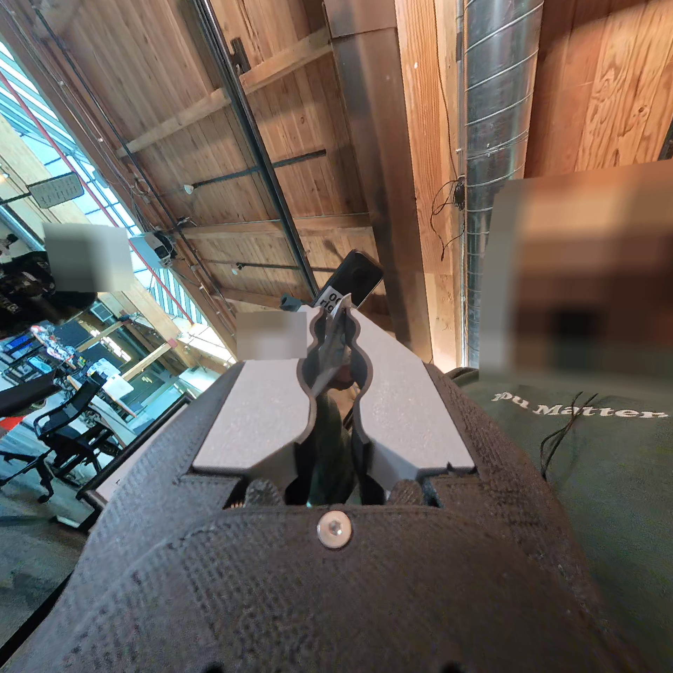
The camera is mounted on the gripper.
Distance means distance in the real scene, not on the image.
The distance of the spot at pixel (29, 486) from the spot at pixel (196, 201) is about 382.7 cm.
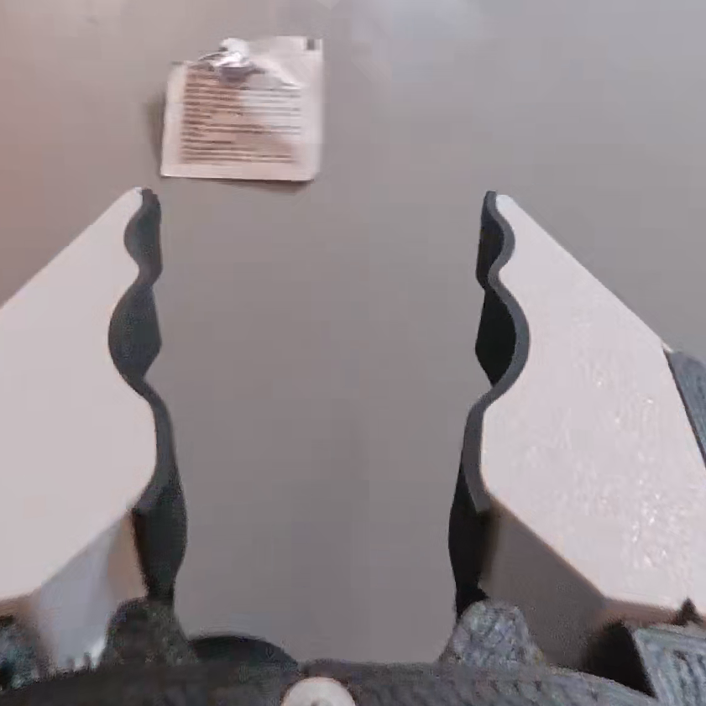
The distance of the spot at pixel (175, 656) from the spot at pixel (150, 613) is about 0.5 cm.
